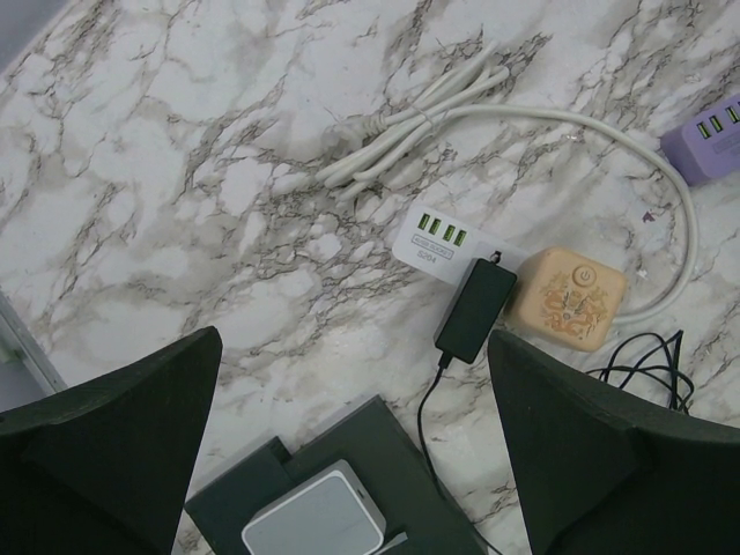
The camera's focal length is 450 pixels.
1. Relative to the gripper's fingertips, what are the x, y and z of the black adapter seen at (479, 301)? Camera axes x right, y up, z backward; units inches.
[3.1, 0.2, -6.4]
